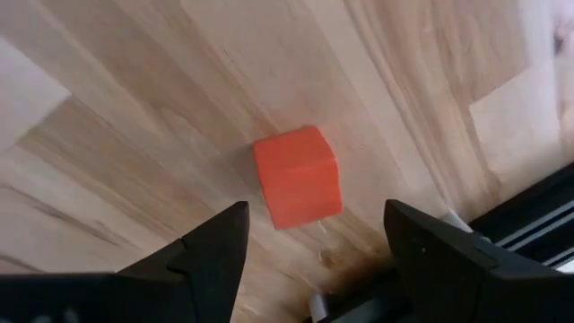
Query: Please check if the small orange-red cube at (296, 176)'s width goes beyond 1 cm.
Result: Yes
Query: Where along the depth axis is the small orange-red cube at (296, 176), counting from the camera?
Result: It's 11 cm away.
